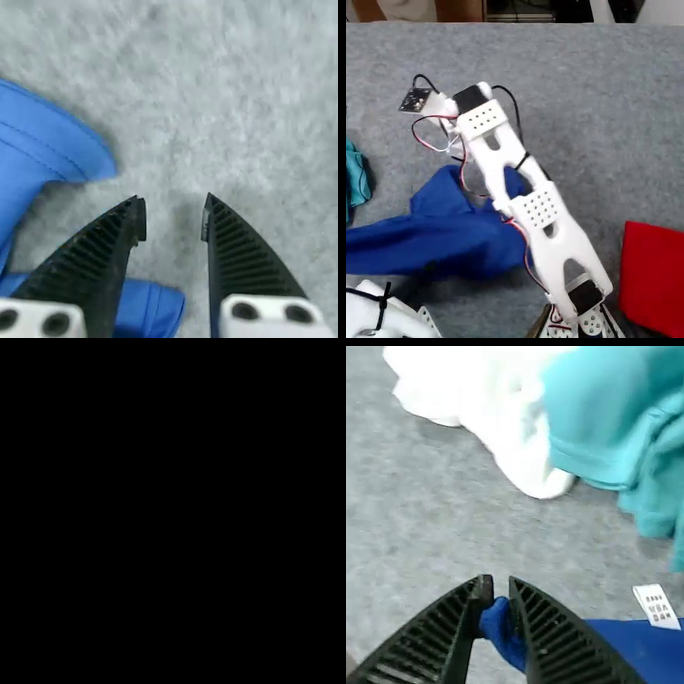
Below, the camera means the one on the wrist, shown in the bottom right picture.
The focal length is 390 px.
Input: Is it pixel (528, 481) or pixel (369, 379) that's farther from the camera?
Output: Pixel (369, 379)
Input: What's the range from the camera to pixel (447, 481)?
Output: About 313 millimetres
Input: depth from camera for pixel (568, 485)
Output: About 273 millimetres
Input: Distance, pixel (528, 481) to pixel (568, 485)?
Output: About 29 millimetres
Input: Let me know the depth of pixel (475, 401).
Output: About 289 millimetres
Input: What's the distance between pixel (388, 579) and pixel (496, 439)?
Output: About 143 millimetres
